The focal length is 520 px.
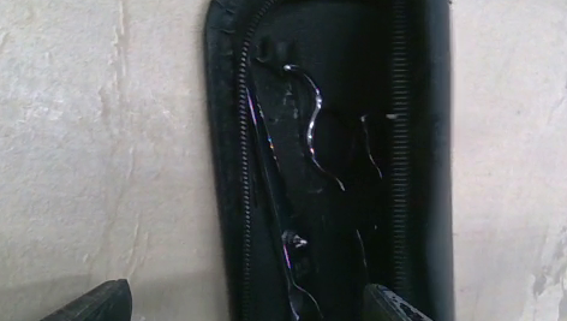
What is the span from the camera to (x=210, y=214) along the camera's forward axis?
0.176 meters

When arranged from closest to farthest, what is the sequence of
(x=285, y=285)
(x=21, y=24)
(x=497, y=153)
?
1. (x=21, y=24)
2. (x=285, y=285)
3. (x=497, y=153)

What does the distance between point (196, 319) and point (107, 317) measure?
0.184 feet

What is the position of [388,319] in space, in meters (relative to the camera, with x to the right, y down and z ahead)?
(0.023, 0.036, 0.113)

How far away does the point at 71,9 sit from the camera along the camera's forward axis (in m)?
0.147

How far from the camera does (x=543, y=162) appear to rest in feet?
1.023

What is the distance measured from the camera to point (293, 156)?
18.8 cm

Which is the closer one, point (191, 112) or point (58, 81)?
point (58, 81)

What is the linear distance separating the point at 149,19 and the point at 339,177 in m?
0.089

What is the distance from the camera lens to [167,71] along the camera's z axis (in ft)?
0.542

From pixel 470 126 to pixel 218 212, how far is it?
0.150 m

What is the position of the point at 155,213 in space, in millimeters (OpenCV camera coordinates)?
(-41, 17, 163)

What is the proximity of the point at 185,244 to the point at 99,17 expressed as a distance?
0.244 ft

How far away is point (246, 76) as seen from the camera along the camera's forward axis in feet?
0.575

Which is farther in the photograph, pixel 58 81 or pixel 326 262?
pixel 326 262

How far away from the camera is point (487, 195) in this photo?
0.277 metres

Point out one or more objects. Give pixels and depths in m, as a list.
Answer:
- scissors (292, 254): 0.186 m
- open black case (226, 156): 0.175 m

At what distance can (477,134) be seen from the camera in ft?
0.883
